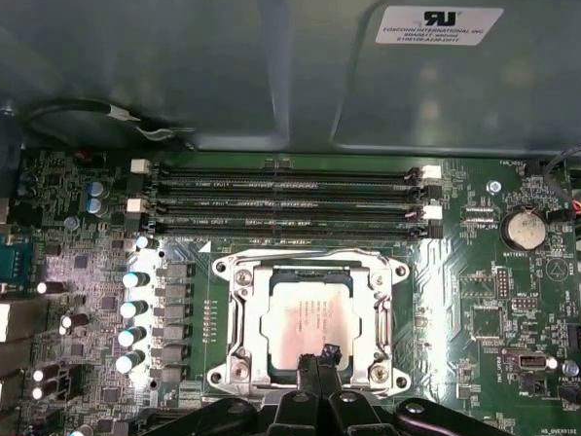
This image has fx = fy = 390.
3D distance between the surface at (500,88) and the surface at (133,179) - 7 inches
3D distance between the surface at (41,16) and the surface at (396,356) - 8 inches
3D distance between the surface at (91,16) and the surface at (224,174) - 4 inches
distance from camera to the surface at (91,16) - 4 inches
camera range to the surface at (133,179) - 8 inches
